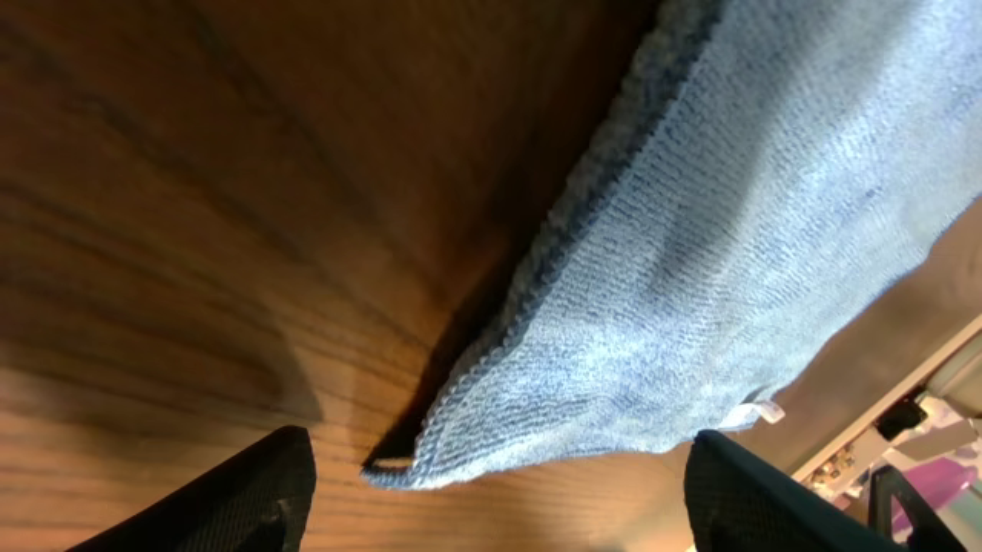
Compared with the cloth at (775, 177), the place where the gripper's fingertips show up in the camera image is lower.
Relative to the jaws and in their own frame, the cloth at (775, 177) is 0.07 meters to the right, 0.04 meters up and 0.05 meters forward.
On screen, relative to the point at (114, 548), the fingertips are higher.
